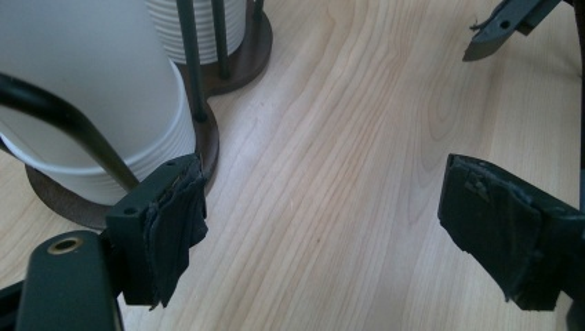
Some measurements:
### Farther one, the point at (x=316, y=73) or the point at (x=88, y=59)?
the point at (x=316, y=73)

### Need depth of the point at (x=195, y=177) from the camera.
89 millimeters

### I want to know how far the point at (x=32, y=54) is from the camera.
76 millimeters

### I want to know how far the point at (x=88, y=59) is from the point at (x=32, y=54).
13 millimeters

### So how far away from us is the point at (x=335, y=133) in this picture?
223 millimeters

